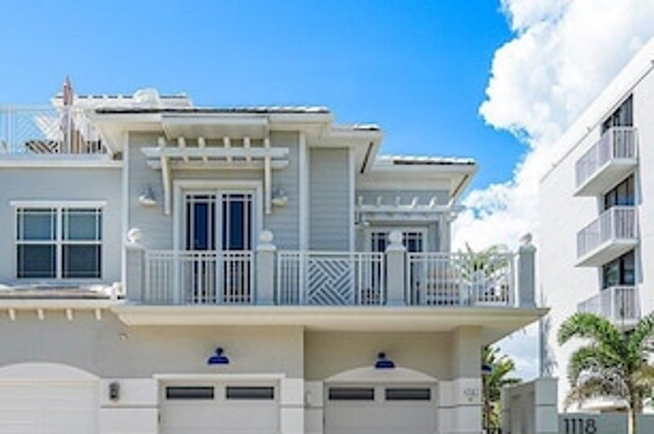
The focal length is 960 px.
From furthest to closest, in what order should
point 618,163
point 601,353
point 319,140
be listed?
1. point 618,163
2. point 319,140
3. point 601,353

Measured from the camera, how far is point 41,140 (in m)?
20.1

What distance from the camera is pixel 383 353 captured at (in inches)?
727

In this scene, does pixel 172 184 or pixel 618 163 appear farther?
pixel 618 163

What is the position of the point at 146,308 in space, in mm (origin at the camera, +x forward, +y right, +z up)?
(16373, -3116, -1580)

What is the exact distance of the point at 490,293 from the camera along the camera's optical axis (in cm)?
1788

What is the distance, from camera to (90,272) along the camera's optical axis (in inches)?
742

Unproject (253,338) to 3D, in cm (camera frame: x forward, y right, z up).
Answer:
(1752, -135, -223)

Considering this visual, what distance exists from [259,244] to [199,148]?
90.1 inches

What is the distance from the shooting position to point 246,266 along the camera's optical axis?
17.9m

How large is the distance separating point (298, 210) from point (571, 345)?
19.1 metres

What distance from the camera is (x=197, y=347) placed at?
57.4 ft

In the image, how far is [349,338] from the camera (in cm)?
1848

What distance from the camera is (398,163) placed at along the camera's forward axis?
68.9 ft

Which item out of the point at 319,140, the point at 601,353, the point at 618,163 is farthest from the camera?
the point at 618,163

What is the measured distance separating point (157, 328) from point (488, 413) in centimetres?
1443

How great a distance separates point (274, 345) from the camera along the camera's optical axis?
17522 millimetres

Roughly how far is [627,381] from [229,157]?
25.9 feet

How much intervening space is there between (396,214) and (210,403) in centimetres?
577

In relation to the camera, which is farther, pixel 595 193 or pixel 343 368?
pixel 595 193

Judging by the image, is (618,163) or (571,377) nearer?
(571,377)

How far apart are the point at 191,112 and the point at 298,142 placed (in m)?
2.15

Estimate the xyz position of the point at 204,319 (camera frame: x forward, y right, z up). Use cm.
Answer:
(1683, -217, -181)
